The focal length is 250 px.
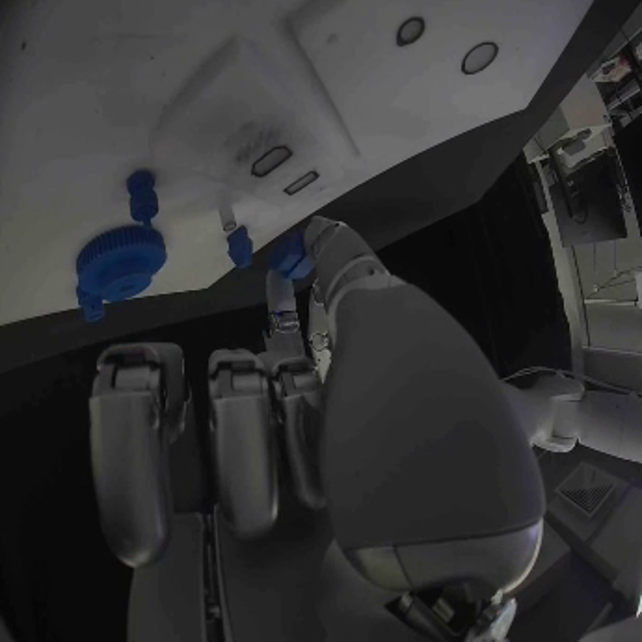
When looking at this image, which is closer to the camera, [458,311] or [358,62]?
[358,62]

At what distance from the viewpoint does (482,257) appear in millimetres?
1093

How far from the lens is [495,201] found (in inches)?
41.36

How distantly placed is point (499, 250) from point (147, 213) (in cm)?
139.8

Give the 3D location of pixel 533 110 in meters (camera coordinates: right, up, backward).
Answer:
(0.201, 0.167, -0.153)

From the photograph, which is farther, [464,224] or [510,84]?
[464,224]

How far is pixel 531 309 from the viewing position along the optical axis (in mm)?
974

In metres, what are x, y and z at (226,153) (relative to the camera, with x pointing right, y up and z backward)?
(-0.045, 0.062, -0.103)

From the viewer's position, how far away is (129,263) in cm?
12.6

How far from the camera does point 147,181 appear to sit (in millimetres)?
96

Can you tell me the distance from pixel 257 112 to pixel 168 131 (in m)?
0.037

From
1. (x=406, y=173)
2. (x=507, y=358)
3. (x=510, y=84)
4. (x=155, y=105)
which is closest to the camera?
(x=155, y=105)

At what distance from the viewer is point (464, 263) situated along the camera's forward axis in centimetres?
113.6

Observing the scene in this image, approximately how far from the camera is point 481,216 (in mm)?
1090

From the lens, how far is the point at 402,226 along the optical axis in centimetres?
47.5

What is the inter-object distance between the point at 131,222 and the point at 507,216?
145.7 cm

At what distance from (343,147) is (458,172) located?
219 mm
